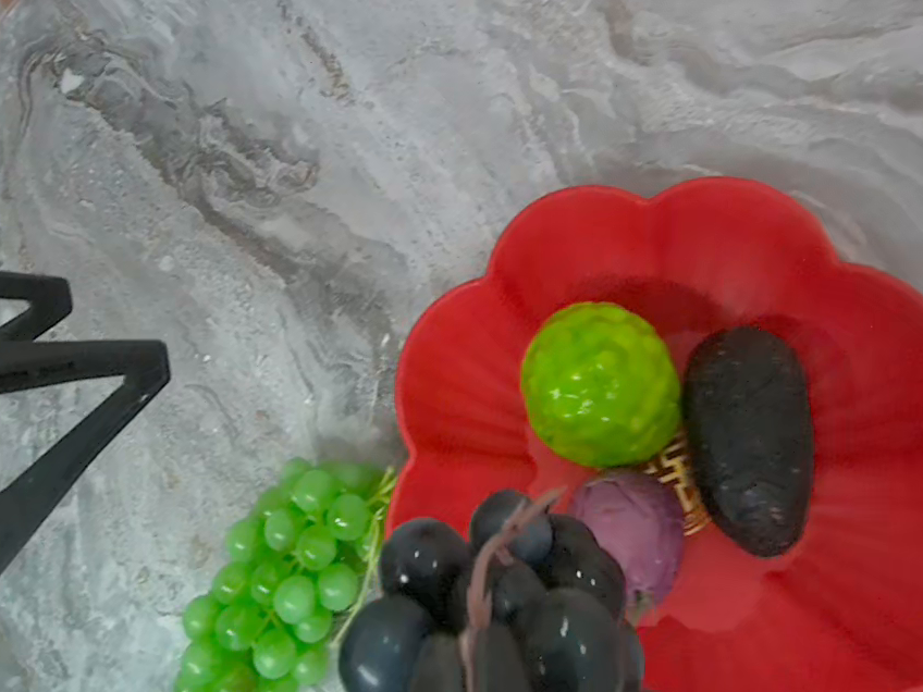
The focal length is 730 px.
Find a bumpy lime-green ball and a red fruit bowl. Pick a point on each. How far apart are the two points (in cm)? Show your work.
Bumpy lime-green ball: pixel (597, 367), depth ≈ 30.9 cm
Red fruit bowl: pixel (792, 647), depth ≈ 30.7 cm
Difference in the image plane ≈ 13.8 cm
Depth difference = 30.9 - 30.7 = 0.2 cm
Straight-line distance = √(difference in the image plane² + depth difference²) = √(13.8² + 0.2²) = 13.8 cm
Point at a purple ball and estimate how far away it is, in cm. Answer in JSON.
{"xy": [626, 503], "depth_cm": 30.4}
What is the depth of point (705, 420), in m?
0.313
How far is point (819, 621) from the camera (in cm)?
30.7
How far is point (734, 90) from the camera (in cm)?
42.0
